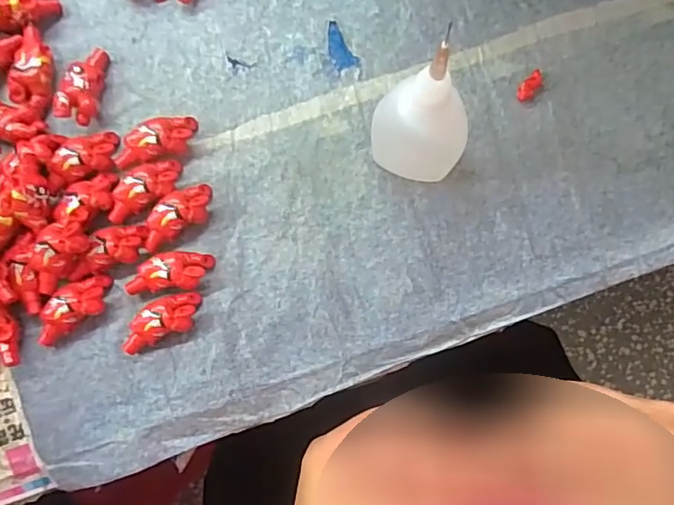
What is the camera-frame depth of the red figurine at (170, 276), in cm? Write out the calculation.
Edge pixels: (133, 274), (214, 268)
True size across the view ≈ 4.0 cm
Size in pixels = √((214 - 133)² + (274 - 268)²) = 81 px
Focal length ≈ 540 px
Distance from the camera = focal length × true size / size in pixels = 540 × 4.0 / 81 = 26.7 cm
